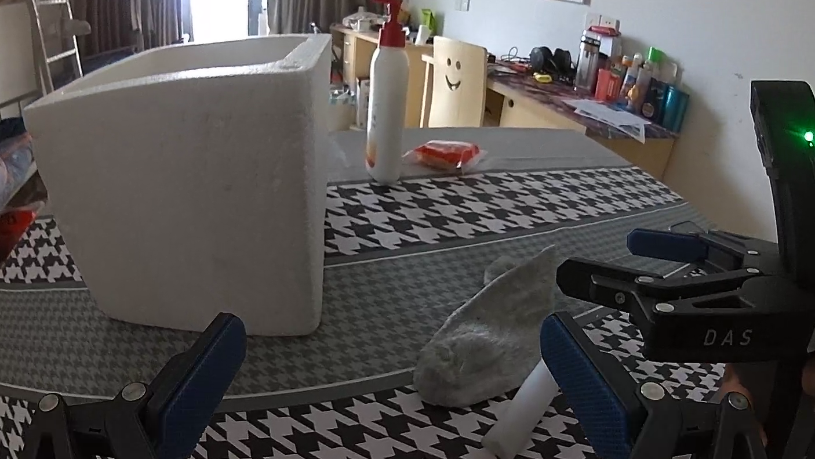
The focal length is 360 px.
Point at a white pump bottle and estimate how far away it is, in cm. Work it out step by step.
Position in the image: (387, 109)
Opposite edges: (369, 89), (407, 92)
Span in pixels = √((407 - 369)² + (92 - 89)²) = 38 px
Actual span ≈ 3.9 cm
Depth = focal length · actual span / span in pixels = 360 · 3.9 / 38 = 36.9 cm
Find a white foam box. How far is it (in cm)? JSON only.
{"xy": [193, 190], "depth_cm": 14.7}
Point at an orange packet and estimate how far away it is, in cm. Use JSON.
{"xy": [445, 155], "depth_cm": 42.7}
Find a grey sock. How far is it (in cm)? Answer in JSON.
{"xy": [491, 329], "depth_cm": 22.4}
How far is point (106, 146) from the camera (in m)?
0.128
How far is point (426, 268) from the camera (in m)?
0.281
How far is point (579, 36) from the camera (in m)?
1.261
